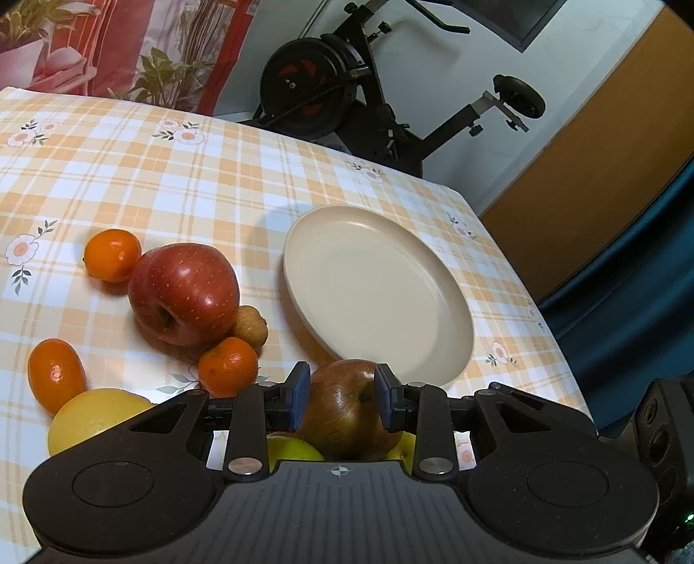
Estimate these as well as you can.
Q: Estimate depth: the spot at column 102, row 357. I need it in centimeters. Answer in JSON.
A: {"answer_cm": 15.1}
Q: What's the depth to the table seen at column 182, row 182? I need it in centimeters. Answer in JSON.
A: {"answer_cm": 26.5}
Q: Say which is more distant from the camera: the spot at column 109, row 419 or the exercise bike seen at column 347, row 91. Answer in JSON.
A: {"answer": "exercise bike seen at column 347, row 91"}
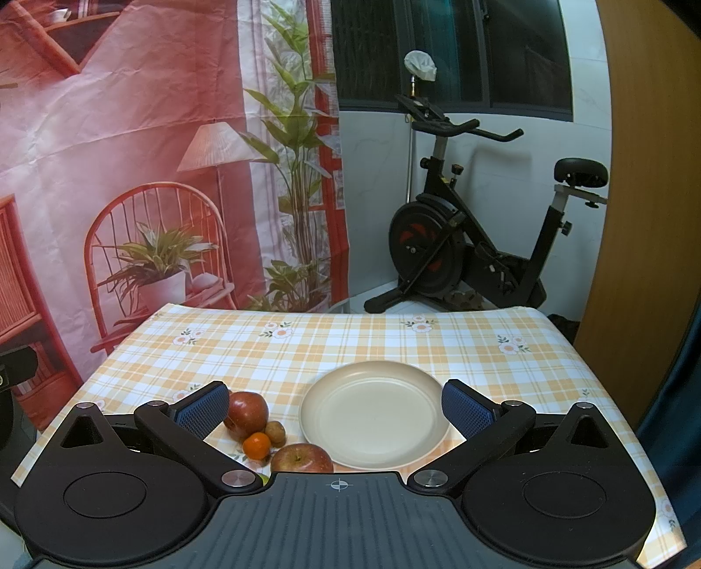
Q: Estimate depth: the printed backdrop seen at column 153, row 153. I need it in centimeters. Answer in JSON.
A: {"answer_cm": 63.9}
Q: What's the depth to the brown kiwi seen at column 276, row 432? I need it in centimeters. Answer in JSON.
A: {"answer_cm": 37.9}
Q: Say which is more distant from the camera: the spot at column 166, row 235 or the checked tablecloth seen at column 350, row 346. Answer in JSON.
A: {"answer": "spot at column 166, row 235"}
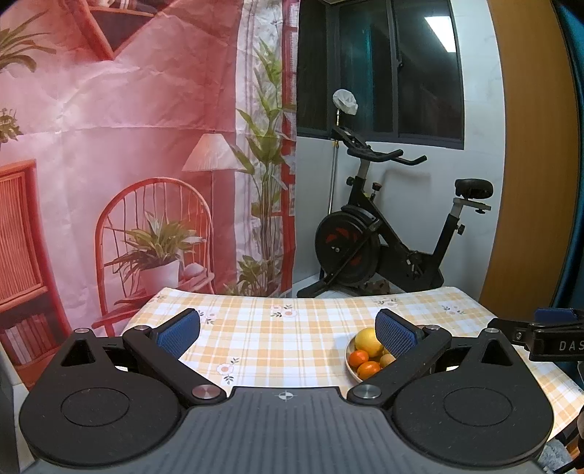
Q: Estimate depth: the spot at column 450, row 347. I need it in centimeters. Answer in JSON.
A: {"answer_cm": 8.1}
Q: What's the depth to the yellow fruit seen at column 368, row 341? I need it in centimeters. Answer in JSON.
A: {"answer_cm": 44.7}
Q: Say which is more distant from the camera: the spot at column 345, row 292 or the spot at column 371, row 349. Answer in JSON.
A: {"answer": "spot at column 345, row 292"}
